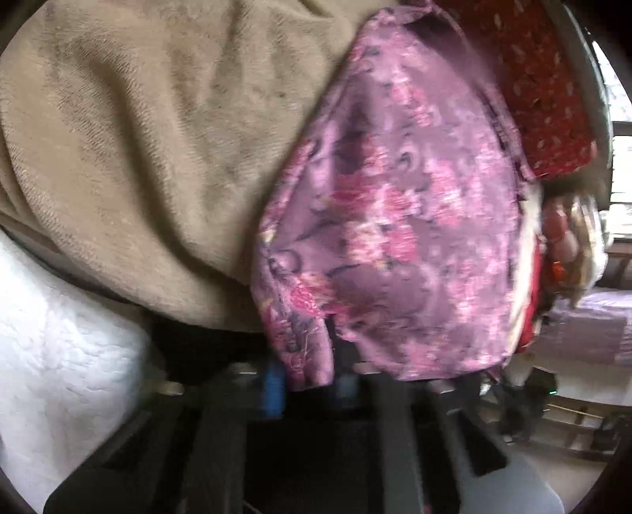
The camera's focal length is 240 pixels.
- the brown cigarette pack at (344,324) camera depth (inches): Brown cigarette pack not found.
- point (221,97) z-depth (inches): 3
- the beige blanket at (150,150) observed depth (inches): 3
